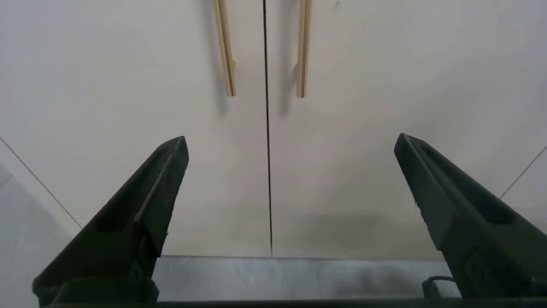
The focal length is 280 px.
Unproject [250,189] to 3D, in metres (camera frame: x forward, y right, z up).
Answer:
(0.488, -0.038, -0.056)

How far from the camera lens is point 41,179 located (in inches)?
18.81

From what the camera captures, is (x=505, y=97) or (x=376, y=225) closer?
(x=505, y=97)

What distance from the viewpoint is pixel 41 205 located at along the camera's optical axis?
53.7 cm

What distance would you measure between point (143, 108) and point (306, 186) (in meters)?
0.281

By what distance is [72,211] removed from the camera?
1.808ft

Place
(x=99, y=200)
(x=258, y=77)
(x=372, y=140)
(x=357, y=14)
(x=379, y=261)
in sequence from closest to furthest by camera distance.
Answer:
(x=357, y=14)
(x=258, y=77)
(x=372, y=140)
(x=99, y=200)
(x=379, y=261)

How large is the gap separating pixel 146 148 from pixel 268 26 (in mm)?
260

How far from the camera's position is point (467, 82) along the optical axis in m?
0.327

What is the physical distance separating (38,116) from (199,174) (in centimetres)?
23.5

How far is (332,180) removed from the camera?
1.529 ft

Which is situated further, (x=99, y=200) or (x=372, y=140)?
(x=99, y=200)

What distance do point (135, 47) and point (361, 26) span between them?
24.5cm

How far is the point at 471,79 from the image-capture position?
323 millimetres

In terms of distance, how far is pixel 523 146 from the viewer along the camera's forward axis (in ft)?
1.314

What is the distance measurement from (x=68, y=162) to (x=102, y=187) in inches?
2.76

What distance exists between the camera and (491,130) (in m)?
0.381

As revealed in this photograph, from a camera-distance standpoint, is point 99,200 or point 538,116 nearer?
point 538,116

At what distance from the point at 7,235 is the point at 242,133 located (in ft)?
1.536

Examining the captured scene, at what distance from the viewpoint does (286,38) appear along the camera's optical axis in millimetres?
292

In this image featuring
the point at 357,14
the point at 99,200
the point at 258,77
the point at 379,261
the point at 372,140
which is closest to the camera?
the point at 357,14

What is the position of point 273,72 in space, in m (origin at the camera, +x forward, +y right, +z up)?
(0.324, 0.002, 0.100)

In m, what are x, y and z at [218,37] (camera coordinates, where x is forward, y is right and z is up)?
(0.290, -0.057, 0.126)
